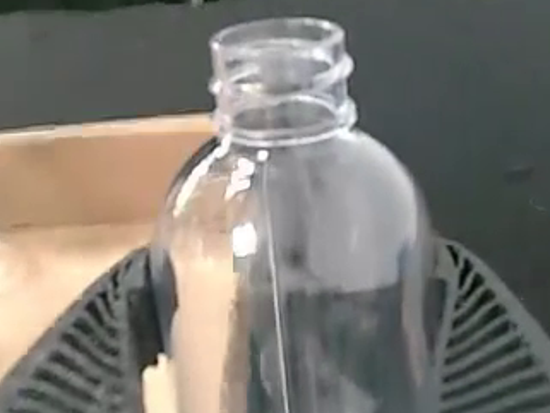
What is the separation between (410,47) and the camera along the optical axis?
410 mm

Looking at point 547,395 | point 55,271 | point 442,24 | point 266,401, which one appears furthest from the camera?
point 442,24

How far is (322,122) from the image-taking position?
110 millimetres

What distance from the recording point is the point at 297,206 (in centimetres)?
11.1

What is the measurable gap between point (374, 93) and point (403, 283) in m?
0.284

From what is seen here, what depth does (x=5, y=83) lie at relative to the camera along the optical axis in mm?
447

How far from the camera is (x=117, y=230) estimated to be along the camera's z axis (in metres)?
0.347

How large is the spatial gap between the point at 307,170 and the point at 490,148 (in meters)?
0.255

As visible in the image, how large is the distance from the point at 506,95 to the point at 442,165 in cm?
5.7

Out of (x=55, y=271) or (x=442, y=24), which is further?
(x=442, y=24)

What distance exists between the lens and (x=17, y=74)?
0.451m

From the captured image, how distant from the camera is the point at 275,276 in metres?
0.112

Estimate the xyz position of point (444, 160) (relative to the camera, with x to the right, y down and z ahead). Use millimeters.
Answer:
(77, -21, 348)

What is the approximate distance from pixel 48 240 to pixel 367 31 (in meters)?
0.202

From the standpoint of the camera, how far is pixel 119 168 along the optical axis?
33.6 centimetres

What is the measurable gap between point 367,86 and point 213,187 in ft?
0.948

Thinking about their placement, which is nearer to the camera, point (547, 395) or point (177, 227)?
point (547, 395)

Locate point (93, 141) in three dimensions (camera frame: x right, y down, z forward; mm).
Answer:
(-75, -27, 326)

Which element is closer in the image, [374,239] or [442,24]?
[374,239]

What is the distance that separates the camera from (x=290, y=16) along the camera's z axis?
449 mm

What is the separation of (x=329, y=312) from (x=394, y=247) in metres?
0.013

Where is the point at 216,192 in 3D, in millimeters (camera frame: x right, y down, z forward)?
(-8, -2, 115)

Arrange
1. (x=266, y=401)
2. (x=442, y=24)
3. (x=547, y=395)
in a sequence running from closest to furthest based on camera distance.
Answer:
1. (x=547, y=395)
2. (x=266, y=401)
3. (x=442, y=24)
